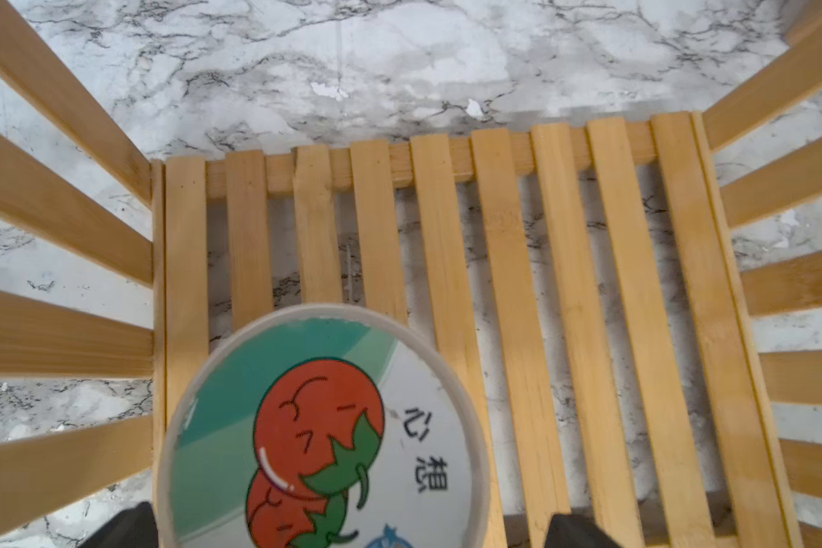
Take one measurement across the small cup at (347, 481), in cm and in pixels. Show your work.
Physical size ~ 8.3 cm
Opposite edges: (155, 486), (489, 479)
Size in pixels = sqrt((489 - 155)**2 + (486 - 479)**2) = 334 px
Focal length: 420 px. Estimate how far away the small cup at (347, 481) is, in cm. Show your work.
Depth = focal length * physical size / size in pixels = 420 * 8.3 / 334 = 10.4 cm
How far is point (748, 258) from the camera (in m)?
0.23
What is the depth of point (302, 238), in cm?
20.7
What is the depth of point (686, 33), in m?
0.25
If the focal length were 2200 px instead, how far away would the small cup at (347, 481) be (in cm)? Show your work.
Depth = focal length * physical size / size in pixels = 2200 * 8.3 / 334 = 54.7 cm
